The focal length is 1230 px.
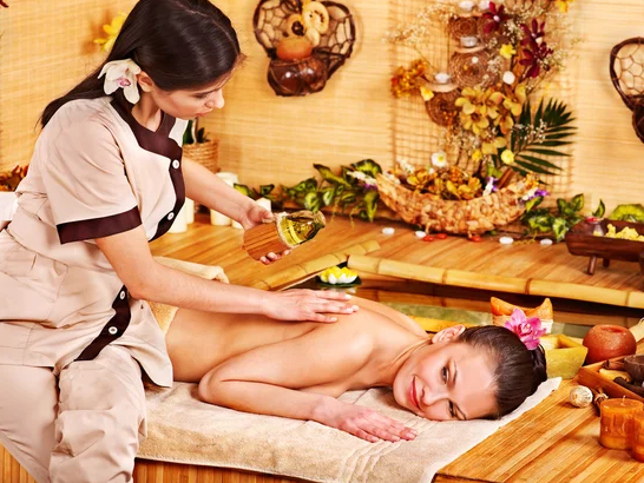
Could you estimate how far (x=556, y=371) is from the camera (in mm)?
3904

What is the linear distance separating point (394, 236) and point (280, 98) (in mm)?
1029

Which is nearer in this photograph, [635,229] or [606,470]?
[606,470]

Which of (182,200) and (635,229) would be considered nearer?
(182,200)

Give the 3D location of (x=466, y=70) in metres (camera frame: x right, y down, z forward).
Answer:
(0.68, -0.81, 5.83)

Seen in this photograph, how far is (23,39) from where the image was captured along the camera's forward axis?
224 inches

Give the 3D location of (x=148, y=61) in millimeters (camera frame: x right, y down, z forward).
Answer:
(-428, -443, 3036)

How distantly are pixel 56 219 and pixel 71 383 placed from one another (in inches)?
17.7

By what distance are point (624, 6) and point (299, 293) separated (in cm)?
281

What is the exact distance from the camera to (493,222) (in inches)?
229

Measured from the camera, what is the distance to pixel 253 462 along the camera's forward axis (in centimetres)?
329

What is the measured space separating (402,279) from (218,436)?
216 cm

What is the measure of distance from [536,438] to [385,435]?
0.43 m

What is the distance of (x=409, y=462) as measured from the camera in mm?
3167

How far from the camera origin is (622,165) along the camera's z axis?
225 inches

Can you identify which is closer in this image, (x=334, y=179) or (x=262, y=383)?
(x=262, y=383)

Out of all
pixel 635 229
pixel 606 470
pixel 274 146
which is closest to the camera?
pixel 606 470

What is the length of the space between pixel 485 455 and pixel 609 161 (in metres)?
2.81

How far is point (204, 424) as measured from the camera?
11.1 feet

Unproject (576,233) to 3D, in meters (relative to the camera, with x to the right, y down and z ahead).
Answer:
(1.09, -0.03, 5.30)

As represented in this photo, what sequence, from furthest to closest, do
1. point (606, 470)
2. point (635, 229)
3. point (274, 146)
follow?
point (274, 146)
point (635, 229)
point (606, 470)

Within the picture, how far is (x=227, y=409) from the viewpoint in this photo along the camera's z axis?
349cm

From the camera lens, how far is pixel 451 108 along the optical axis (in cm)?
600
